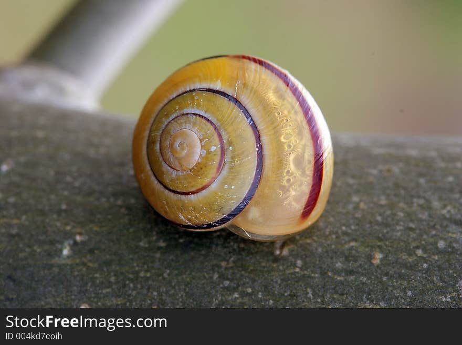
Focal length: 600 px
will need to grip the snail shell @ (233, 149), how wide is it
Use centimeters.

2.0 cm

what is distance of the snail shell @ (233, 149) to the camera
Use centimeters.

5.9 cm

